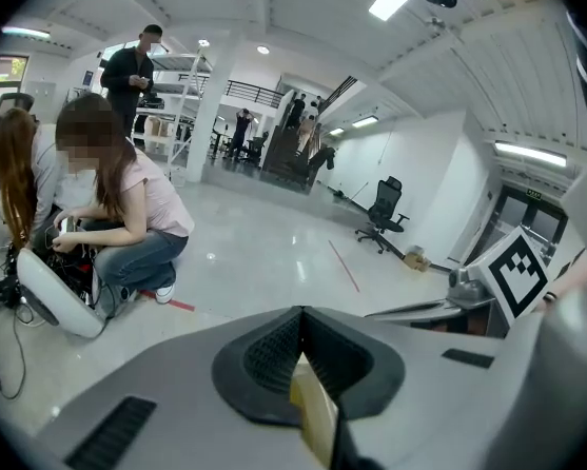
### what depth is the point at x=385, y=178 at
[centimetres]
303.0cm

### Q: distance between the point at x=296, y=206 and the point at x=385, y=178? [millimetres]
2086mm

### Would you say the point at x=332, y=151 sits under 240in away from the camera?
Yes

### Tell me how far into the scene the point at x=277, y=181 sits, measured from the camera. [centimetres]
301.6cm

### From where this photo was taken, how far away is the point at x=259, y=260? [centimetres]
117.9cm

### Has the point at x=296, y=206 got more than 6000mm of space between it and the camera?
No

